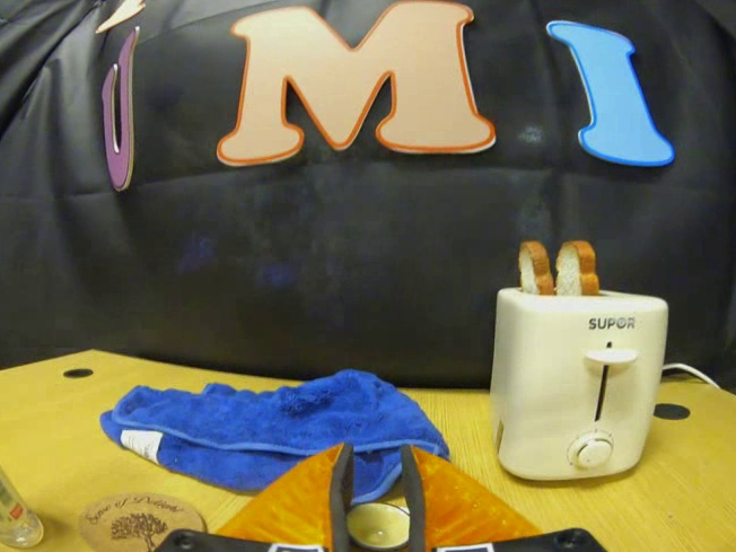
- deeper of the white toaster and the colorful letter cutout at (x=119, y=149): the colorful letter cutout
